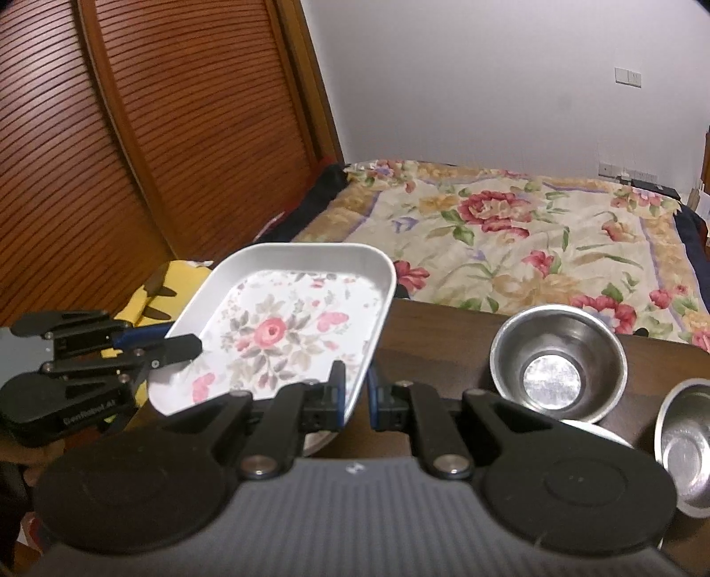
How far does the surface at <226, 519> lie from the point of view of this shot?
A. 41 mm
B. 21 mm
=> A
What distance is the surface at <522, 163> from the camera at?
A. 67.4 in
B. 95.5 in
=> A
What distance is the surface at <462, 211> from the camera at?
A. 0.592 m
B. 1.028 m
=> B
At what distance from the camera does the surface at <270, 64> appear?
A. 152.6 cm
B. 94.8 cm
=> B
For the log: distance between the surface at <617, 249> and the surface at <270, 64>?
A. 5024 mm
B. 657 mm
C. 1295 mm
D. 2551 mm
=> C
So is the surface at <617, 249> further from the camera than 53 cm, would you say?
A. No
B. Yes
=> B
